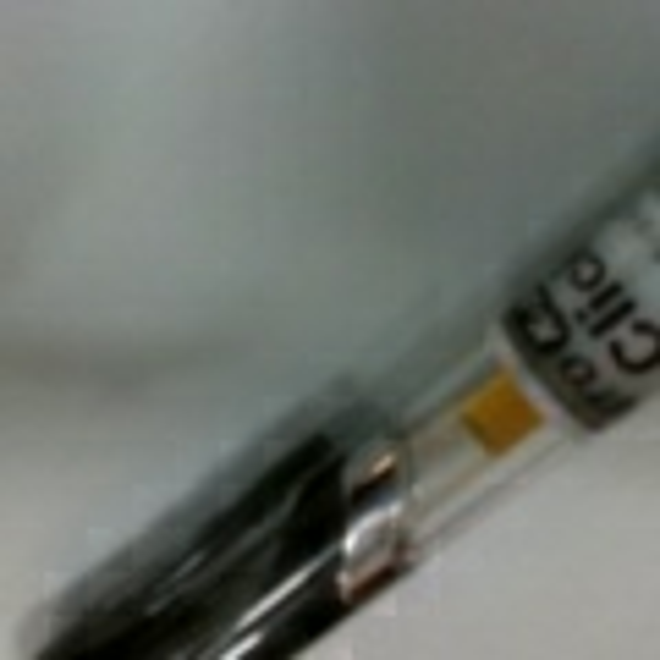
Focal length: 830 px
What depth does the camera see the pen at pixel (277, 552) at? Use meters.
0.07 meters
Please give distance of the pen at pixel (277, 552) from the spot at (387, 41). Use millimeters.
43 millimeters
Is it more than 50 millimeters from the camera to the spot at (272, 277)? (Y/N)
Y
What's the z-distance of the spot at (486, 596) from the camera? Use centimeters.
8 centimeters
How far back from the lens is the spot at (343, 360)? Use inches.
3 inches
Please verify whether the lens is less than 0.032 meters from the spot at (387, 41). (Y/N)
N
